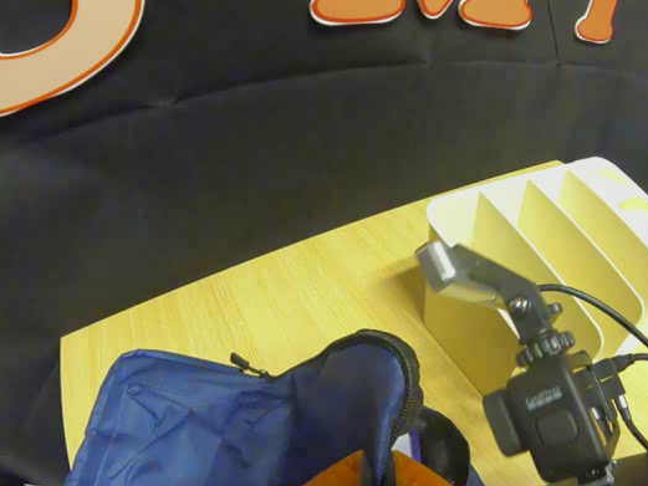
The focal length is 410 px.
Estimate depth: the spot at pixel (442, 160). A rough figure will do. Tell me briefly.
From the viewpoint of this photo, the spot at pixel (442, 160) is 64cm away.
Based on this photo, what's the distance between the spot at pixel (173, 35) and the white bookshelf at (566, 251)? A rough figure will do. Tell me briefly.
From the spot at pixel (173, 35) to the white bookshelf at (566, 251) it is 50cm.
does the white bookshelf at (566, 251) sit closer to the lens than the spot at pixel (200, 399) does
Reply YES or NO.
NO
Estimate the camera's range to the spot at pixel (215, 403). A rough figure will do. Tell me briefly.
The spot at pixel (215, 403) sits 32cm from the camera.
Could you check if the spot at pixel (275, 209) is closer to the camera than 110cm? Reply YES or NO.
YES
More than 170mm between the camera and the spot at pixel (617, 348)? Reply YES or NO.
YES
